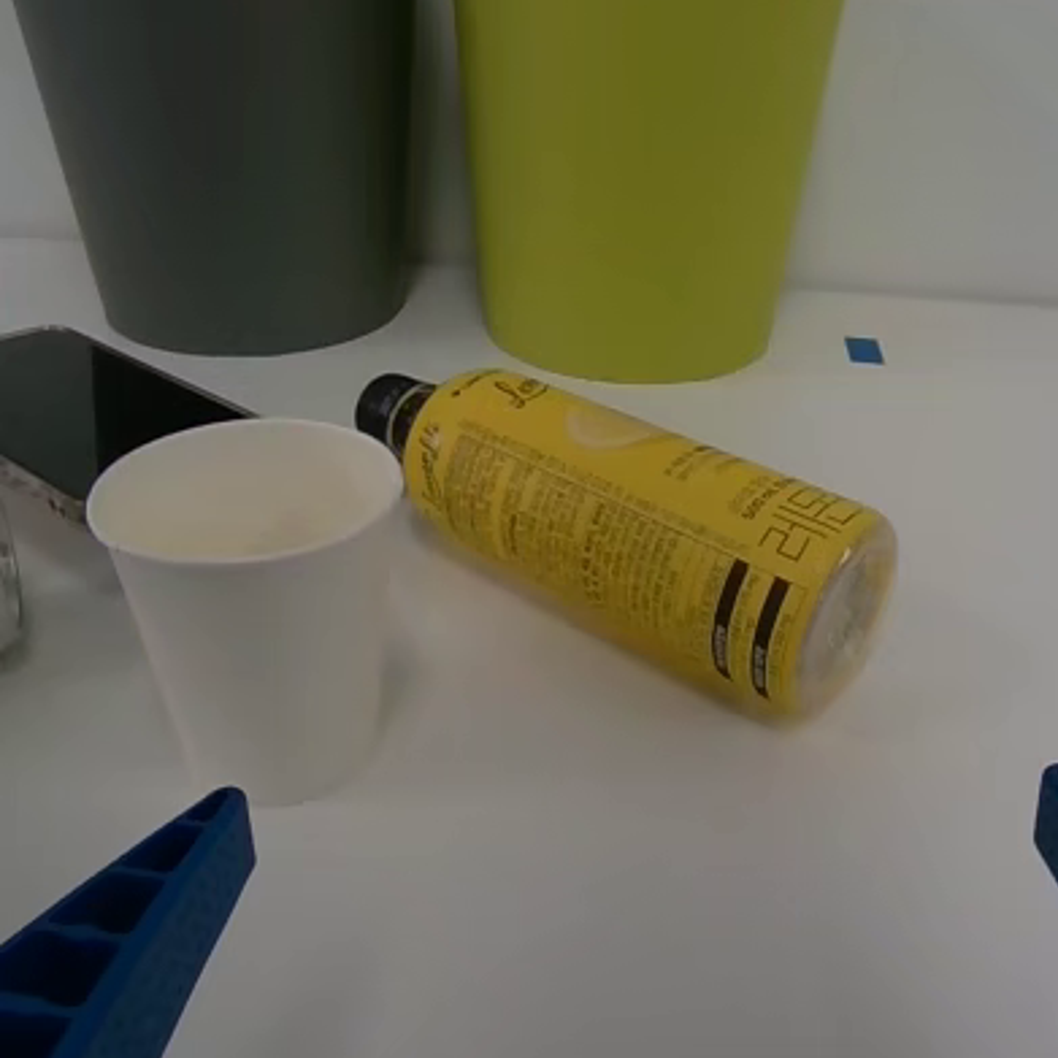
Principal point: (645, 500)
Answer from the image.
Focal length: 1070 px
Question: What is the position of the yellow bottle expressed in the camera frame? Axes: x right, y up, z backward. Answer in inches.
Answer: [1.2, -1.0, -11.4]

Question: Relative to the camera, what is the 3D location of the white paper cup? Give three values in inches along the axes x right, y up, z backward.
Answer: [-3.4, -0.8, -9.2]

